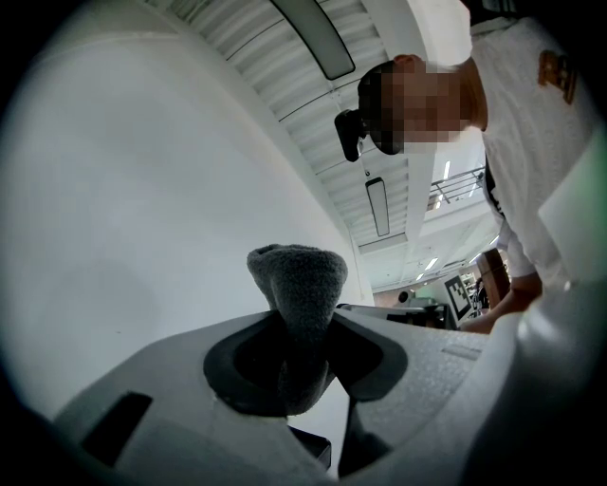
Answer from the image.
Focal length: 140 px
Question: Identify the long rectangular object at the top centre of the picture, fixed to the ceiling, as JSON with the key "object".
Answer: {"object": "ceiling light"}

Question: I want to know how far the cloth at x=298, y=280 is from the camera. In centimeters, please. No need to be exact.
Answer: 9

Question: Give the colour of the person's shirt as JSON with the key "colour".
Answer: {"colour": "white"}

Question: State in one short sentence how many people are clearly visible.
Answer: One person is clearly visible.

